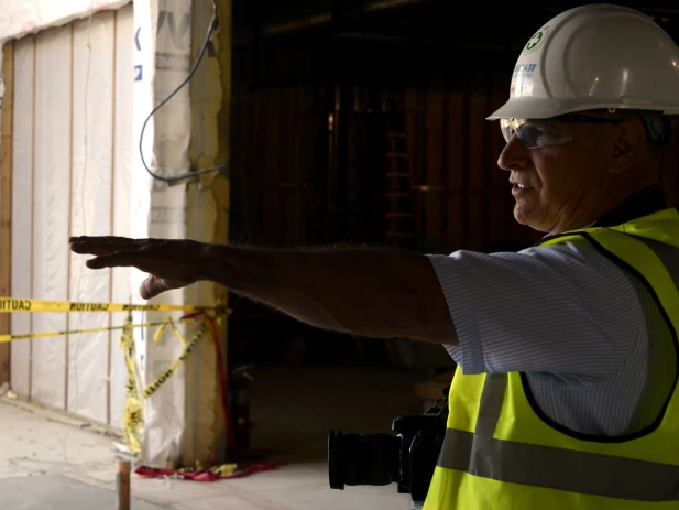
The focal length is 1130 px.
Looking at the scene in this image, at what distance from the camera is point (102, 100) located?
28.9ft

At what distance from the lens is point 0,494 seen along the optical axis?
6.63m

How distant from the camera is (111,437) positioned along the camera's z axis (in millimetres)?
8446

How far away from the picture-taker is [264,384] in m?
12.0

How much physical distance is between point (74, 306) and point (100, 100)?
6.81ft

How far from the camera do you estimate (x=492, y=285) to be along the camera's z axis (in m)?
1.36

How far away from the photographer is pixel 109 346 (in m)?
8.73

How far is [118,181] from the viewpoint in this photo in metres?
8.63

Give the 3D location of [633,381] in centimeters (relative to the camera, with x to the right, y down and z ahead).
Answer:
(37, 16, 145)

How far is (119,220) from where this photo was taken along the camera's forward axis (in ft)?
28.2

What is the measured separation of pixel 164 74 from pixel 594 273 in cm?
610

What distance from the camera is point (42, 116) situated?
386 inches

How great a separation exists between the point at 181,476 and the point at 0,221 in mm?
4281

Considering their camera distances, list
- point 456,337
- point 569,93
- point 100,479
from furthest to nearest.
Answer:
point 100,479 > point 569,93 > point 456,337

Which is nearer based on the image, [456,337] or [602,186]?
[456,337]

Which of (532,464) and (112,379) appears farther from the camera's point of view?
(112,379)

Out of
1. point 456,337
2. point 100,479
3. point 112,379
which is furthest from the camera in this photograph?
point 112,379

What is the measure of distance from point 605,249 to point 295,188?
14622 millimetres

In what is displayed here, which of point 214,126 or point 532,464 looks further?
point 214,126

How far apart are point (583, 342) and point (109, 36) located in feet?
25.7

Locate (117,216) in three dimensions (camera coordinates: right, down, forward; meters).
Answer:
(-1.70, -0.29, 8.64)

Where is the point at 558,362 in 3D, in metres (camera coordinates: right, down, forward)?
(0.27, 0.13, 1.38)

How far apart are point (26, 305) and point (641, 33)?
5985 millimetres
